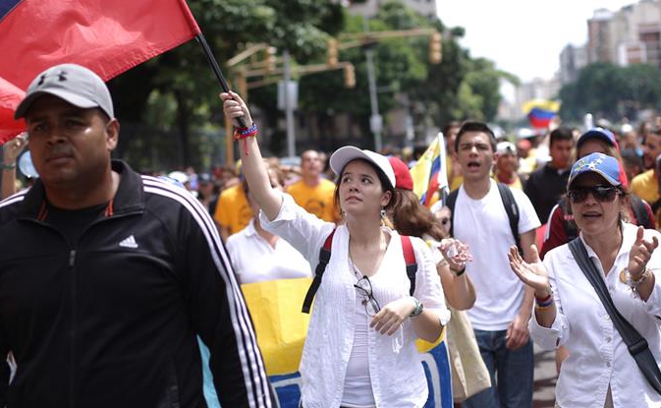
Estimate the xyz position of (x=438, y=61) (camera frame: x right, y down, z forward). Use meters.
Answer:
(3.37, -4.44, 35.42)

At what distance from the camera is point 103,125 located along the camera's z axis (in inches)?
126

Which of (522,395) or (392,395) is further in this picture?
(522,395)

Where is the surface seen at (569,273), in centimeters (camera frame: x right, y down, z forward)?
(97, 28, 460)

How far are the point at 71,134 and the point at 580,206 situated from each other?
227cm

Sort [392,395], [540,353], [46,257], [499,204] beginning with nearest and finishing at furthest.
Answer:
[46,257] → [392,395] → [499,204] → [540,353]

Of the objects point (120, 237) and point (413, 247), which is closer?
point (120, 237)

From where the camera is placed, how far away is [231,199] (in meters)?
10.2

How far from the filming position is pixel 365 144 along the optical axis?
67705 millimetres

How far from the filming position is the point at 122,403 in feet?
9.97

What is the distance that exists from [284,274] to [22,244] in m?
3.55

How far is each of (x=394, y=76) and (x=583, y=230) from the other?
65.8 meters

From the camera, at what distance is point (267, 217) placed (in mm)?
4782

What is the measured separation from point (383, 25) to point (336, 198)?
74667mm

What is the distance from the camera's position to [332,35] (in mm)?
28595

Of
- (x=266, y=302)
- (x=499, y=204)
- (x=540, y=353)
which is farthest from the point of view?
(x=540, y=353)

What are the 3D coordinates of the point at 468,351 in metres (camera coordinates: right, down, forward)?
(0.73, 0.78, 6.00)

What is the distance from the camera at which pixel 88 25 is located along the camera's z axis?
486 cm

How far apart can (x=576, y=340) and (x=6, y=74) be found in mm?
2597

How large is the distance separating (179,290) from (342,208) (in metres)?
1.60

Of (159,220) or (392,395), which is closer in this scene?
(159,220)

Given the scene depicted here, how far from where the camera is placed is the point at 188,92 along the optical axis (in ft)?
78.5

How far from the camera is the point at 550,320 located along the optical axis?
4.41 metres
